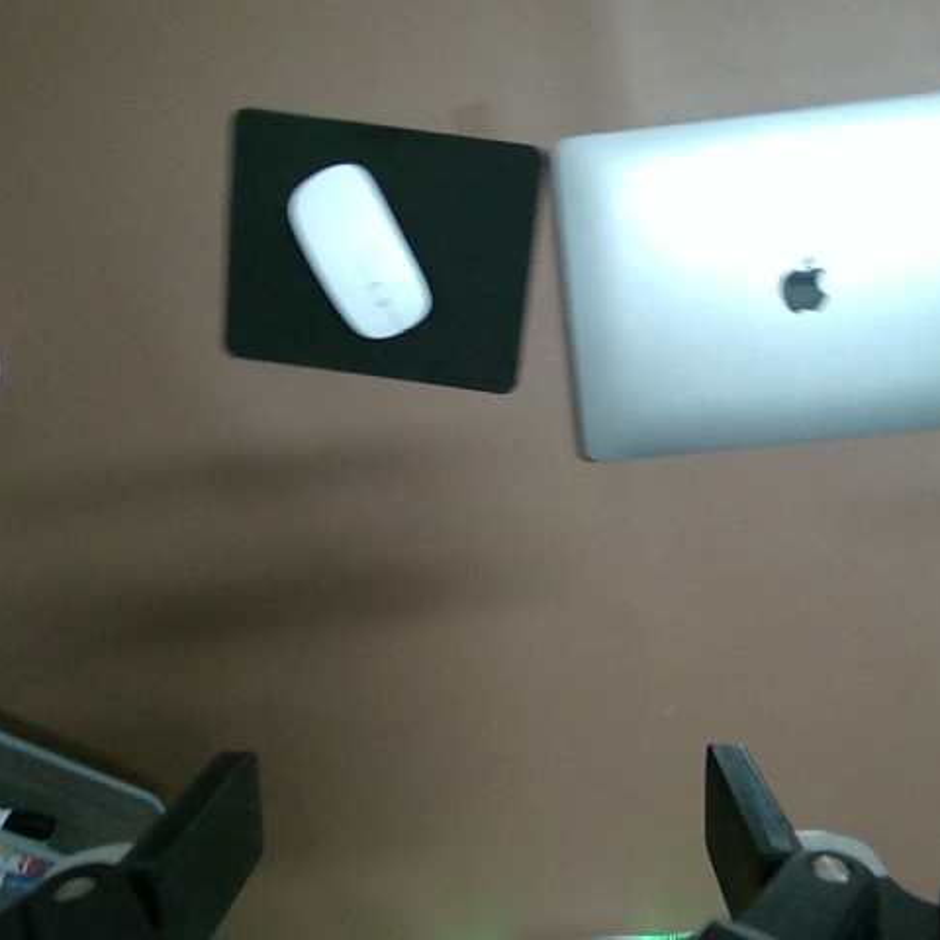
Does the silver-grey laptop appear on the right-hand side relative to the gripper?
yes
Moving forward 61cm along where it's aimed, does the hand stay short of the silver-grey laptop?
no
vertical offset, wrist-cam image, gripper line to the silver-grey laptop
up 16.5cm
